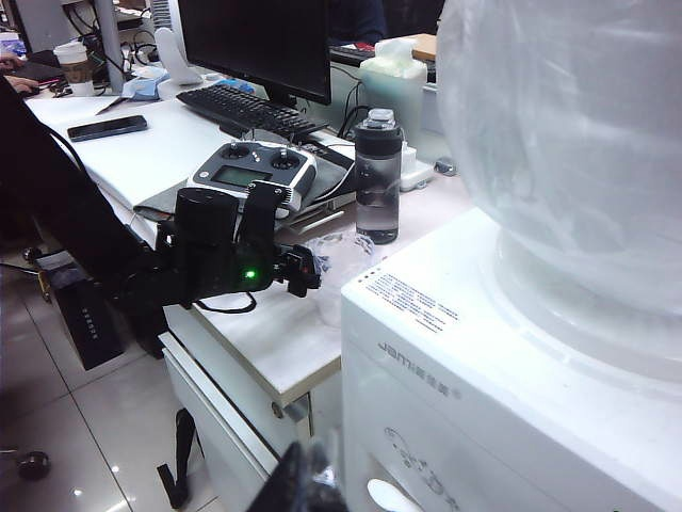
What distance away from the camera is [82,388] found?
62.72 inches

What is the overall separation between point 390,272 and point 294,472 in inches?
10.79

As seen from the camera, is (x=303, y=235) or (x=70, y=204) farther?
(x=303, y=235)

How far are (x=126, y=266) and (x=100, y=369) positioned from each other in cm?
143.0

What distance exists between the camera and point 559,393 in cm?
26.4

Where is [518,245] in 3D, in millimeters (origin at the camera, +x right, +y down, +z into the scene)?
(118, -6, 334)

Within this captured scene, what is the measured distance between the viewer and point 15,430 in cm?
146.5

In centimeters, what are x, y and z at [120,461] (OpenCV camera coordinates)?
(-63.6, 58.2, 137.0)

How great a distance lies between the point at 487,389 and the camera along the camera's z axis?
27.2cm

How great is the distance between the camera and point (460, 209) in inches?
34.95

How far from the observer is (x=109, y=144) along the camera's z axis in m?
1.056

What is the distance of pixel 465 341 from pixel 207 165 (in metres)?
0.577

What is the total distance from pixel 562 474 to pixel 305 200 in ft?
1.893

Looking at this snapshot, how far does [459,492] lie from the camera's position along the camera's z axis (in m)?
0.323

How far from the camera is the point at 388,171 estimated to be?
719mm

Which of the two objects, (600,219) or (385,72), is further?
(385,72)

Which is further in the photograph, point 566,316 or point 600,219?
point 566,316
